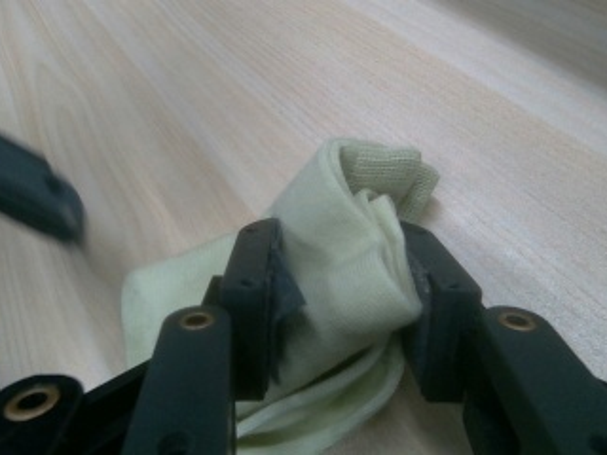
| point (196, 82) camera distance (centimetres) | 17.8 |
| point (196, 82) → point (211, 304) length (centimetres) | 13.5 |
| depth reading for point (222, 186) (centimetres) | 14.9 |
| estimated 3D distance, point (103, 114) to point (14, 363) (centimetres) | 11.2 |
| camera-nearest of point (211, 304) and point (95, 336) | point (211, 304) |
